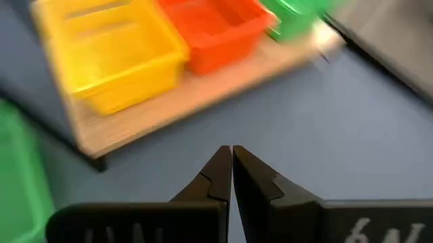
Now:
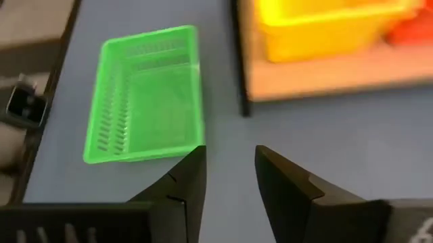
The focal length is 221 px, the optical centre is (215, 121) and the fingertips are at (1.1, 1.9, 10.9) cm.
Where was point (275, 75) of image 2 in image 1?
[110, 125]
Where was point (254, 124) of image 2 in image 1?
[111, 176]
